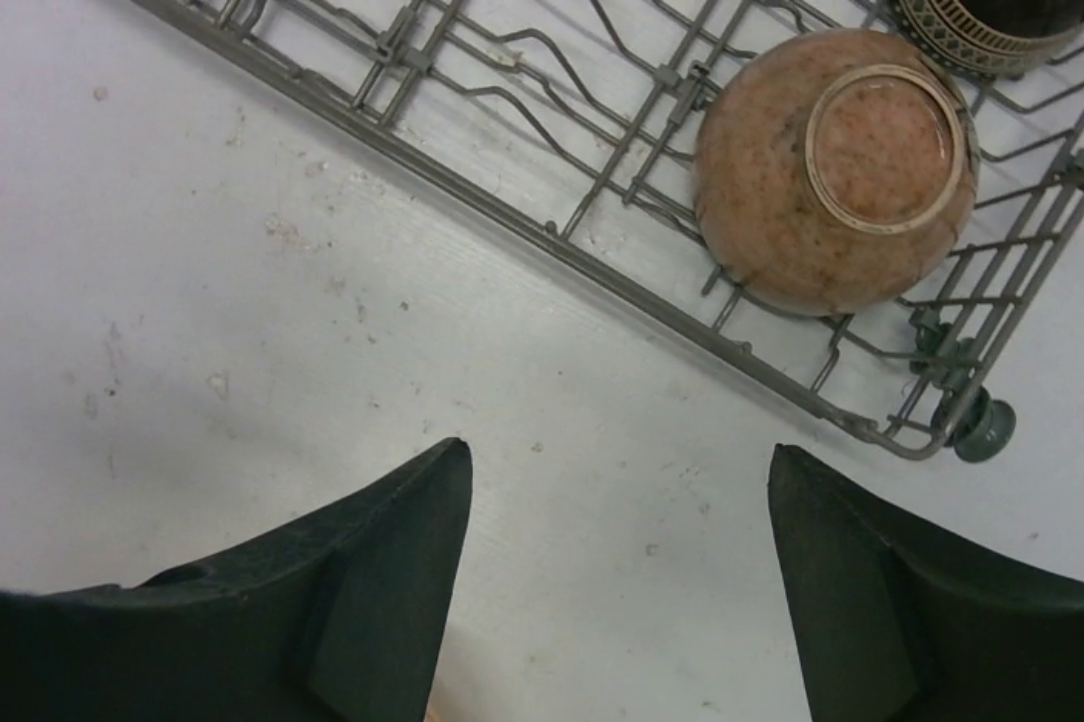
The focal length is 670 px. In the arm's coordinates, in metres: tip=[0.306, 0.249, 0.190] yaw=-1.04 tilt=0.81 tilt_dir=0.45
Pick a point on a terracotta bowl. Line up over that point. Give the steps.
Terracotta bowl: at (838, 150)
Going straight down, the gripper lands at: (592, 381)
Error right in the image ≈ 0.094 m
Error up in the image ≈ 0.097 m
Image right, in the arm's axes = (cos(yaw), sin(yaw)) = (cos(-1.04), sin(-1.04)) = (0.506, -0.862)
Image up, in the arm's axes = (-sin(yaw), cos(yaw)) = (0.862, 0.506)
Move = error right · image right + error up · image up = 0.094 · (0.506, -0.862) + 0.097 · (0.862, 0.506) = (0.131, -0.032) m
New position = tip + move = (0.306, 0.249) + (0.131, -0.032) = (0.437, 0.217) m
Distance to move = √(0.131² + (-0.032)²) = 0.135 m
Lined up to begin with (within 0.02 m)? 0.135 ≥ 0.02, so no
